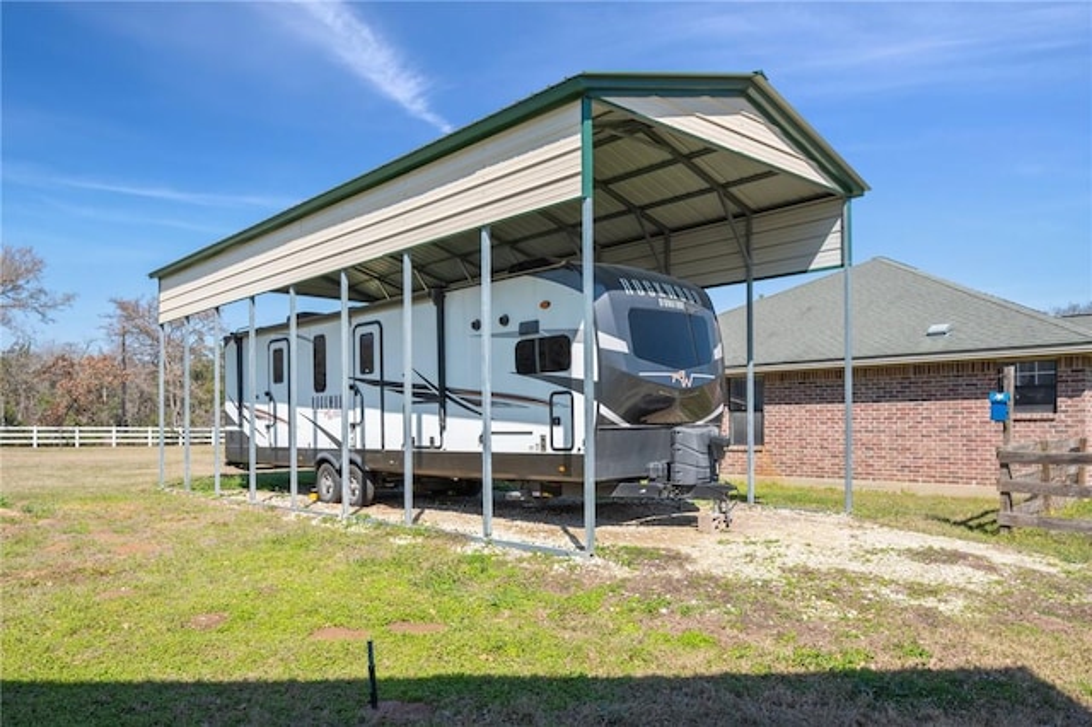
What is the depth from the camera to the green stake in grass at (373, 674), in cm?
427.7
